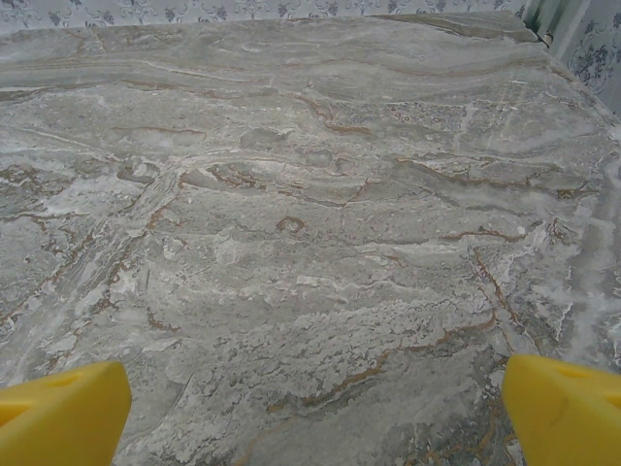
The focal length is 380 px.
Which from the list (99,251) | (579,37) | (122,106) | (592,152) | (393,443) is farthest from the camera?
(579,37)

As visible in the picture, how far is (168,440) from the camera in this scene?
13.7 cm

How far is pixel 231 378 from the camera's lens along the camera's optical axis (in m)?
0.152

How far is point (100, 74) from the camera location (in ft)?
0.965

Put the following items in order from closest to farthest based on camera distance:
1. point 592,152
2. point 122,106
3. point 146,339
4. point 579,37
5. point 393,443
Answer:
1. point 393,443
2. point 146,339
3. point 592,152
4. point 122,106
5. point 579,37

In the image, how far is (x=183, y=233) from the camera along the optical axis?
0.204 m

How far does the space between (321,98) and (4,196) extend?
0.209 meters

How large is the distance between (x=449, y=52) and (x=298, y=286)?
0.249 m

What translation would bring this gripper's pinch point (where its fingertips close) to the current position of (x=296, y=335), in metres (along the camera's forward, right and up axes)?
(0.070, -0.008, -0.009)

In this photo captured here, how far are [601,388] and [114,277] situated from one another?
192 millimetres

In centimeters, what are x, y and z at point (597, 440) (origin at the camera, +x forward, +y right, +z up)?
(6.6, 5.0, -3.6)

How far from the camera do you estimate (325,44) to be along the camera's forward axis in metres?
0.322

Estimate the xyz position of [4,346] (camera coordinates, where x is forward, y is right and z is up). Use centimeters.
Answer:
(16.5, -13.5, -5.0)

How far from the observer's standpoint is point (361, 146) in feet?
0.796

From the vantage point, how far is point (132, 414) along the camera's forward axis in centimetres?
14.6

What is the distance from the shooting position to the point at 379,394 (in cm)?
14.8

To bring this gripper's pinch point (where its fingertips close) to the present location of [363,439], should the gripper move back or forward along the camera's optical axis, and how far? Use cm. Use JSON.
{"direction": "forward", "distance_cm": 4.5}

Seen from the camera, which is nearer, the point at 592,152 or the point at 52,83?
the point at 592,152

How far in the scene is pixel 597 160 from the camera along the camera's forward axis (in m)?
0.234

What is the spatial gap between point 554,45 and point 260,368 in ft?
1.421

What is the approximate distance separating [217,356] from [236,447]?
0.036 m

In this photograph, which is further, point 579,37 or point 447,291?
point 579,37

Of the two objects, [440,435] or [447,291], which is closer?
[440,435]

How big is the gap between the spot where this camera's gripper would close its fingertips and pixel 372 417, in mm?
64

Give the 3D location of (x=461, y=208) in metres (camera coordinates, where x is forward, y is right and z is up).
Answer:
(0.213, 0.084, 0.014)

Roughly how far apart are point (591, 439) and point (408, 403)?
85 mm

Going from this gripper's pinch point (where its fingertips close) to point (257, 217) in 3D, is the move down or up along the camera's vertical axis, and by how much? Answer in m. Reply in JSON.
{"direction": "up", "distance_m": 0.044}
